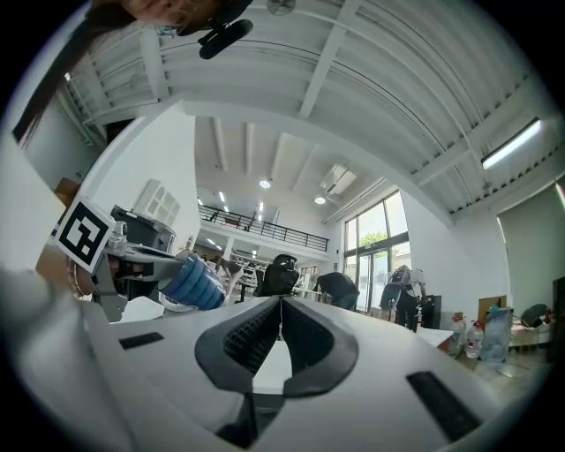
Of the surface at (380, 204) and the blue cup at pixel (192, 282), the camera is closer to the blue cup at pixel (192, 282).
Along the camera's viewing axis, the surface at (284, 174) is 665 cm out.
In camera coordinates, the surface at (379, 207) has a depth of 479 cm.
